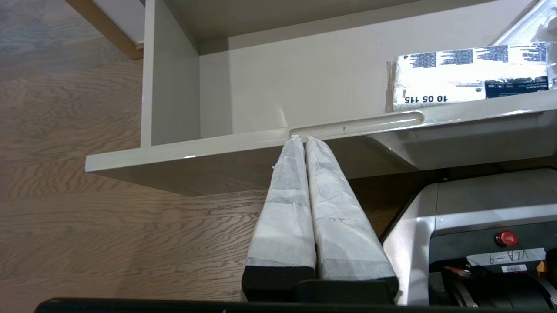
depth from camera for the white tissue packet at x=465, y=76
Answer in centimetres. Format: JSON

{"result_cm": 42.0}

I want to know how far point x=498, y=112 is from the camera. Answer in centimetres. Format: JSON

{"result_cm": 25.7}

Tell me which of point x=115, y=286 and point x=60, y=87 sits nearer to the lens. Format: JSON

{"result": "point x=115, y=286"}

